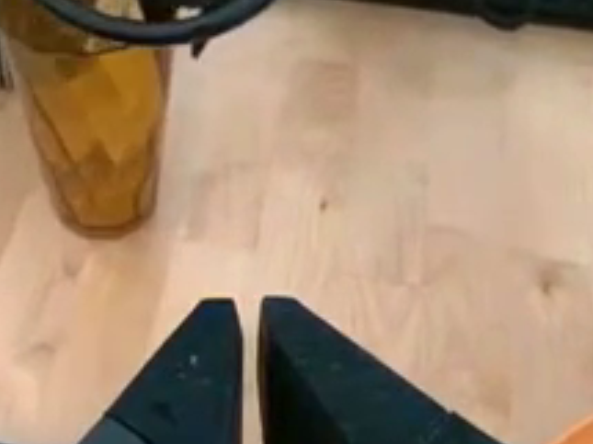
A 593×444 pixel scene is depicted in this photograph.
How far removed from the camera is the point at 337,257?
0.513m

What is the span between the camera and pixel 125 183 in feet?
1.553

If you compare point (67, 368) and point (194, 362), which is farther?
point (67, 368)

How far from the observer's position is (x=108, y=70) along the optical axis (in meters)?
0.402

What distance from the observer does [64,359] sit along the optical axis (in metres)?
0.457

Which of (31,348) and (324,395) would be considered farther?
(31,348)

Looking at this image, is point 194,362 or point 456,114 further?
point 456,114

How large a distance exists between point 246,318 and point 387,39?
0.549 meters

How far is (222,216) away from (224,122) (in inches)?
2.87

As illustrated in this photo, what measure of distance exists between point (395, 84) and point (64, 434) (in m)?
0.311

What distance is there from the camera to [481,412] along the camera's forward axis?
1.536 ft

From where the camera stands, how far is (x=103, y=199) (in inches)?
18.75

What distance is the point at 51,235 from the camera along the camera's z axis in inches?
19.70

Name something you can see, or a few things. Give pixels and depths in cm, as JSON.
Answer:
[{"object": "amber cup", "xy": [106, 128], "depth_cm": 43.2}, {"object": "table", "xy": [387, 199], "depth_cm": 54.1}]

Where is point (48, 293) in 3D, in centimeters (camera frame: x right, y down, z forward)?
(-13.7, 3.9, 47.8)

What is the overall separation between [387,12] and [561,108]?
13.5cm

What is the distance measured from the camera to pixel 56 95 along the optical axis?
0.411 m

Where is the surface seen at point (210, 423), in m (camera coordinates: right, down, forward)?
(-0.007, 0.016, 0.070)
